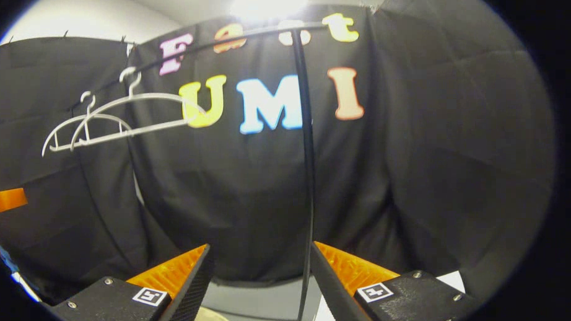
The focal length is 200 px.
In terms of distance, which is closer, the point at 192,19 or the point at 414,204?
the point at 414,204

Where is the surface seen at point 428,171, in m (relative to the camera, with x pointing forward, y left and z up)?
(0.719, -0.637, -0.055)

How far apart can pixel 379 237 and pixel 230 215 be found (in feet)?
2.873

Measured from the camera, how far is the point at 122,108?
3.405 ft

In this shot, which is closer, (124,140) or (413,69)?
(413,69)

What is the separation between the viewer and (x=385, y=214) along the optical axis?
996 mm

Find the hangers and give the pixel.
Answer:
(122, 113)

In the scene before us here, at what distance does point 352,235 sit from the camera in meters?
0.999

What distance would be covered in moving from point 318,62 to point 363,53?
26.4cm

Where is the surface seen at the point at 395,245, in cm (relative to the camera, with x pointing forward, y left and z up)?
(93.5, -65.4, -54.5)

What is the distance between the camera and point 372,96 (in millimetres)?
906

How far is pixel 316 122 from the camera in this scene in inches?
36.54

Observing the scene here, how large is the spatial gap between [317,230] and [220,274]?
0.723 m

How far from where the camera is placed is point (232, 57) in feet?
3.156

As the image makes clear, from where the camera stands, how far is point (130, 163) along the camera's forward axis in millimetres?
1075

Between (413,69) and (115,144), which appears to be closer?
(413,69)

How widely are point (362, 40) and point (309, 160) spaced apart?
970mm

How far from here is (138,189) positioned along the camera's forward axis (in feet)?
3.461
